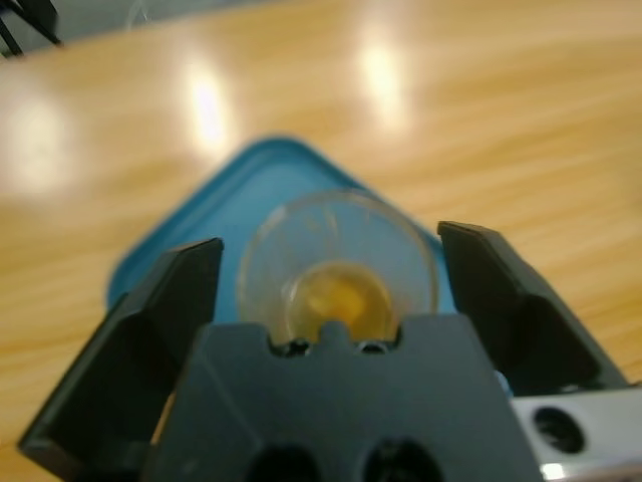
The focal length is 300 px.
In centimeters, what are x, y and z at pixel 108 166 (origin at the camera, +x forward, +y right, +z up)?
(21.4, -15.8, 6.8)

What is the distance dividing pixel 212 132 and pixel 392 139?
0.439ft

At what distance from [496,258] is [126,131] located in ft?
0.857

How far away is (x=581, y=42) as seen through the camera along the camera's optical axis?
246mm

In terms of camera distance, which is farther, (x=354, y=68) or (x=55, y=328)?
(x=354, y=68)

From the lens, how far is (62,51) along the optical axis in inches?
9.86

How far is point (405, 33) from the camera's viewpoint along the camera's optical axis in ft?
0.816

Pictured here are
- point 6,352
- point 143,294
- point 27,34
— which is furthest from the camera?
point 27,34

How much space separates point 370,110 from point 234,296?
0.168 metres

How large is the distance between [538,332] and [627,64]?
320 mm

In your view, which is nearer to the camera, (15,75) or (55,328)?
(55,328)

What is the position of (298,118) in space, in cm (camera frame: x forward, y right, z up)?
(22.4, -2.2, 10.6)

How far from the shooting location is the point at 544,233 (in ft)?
0.641

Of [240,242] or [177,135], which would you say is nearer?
[240,242]

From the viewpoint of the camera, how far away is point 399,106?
0.744 ft

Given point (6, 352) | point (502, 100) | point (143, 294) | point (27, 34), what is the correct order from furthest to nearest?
point (27, 34), point (502, 100), point (6, 352), point (143, 294)

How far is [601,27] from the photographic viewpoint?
25.2cm

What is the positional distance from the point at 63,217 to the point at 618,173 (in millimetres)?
391

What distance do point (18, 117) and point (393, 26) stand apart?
317 mm

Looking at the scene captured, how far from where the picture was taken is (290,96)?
230mm

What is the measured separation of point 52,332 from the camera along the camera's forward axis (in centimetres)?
17.9

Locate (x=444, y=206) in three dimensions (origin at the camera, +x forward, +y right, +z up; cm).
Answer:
(20.2, 8.0, 3.7)

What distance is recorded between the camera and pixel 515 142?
0.709ft
